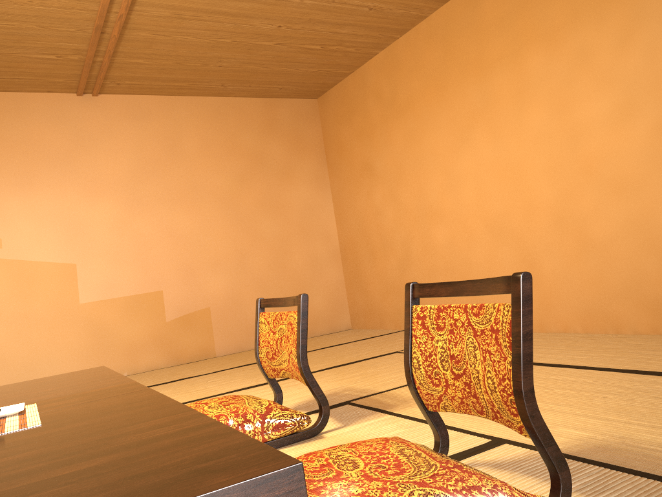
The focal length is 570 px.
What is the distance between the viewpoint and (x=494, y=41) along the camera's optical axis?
397 cm

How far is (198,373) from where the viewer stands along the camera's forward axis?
447 centimetres

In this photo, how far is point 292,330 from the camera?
2.30m

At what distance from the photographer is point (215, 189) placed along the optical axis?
554 centimetres

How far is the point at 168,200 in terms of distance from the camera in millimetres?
5311

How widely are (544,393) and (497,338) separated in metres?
1.18

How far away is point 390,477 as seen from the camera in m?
1.20

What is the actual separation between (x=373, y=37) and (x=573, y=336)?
9.37 ft

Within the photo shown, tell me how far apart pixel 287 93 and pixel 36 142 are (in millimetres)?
2388

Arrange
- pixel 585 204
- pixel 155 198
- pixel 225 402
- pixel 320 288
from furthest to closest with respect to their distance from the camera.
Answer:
1. pixel 320 288
2. pixel 155 198
3. pixel 585 204
4. pixel 225 402

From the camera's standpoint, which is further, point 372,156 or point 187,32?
point 372,156

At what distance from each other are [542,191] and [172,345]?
3.40 meters

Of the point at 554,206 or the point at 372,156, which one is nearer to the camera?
the point at 554,206

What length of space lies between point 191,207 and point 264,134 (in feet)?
3.60

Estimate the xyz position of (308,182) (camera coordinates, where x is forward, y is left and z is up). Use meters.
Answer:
(6.03, 0.24, 0.82)

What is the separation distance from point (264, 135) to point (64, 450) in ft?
16.6

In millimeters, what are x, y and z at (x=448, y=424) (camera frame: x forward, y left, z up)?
(2079, -426, -597)

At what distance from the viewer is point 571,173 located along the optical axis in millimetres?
3558

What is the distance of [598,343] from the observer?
3.19 m

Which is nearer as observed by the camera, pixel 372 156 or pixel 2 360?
pixel 2 360

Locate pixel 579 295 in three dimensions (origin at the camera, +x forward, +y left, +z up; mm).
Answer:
(3614, -1567, -223)

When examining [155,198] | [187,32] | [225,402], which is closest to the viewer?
[225,402]

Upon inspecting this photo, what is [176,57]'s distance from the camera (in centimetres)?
457
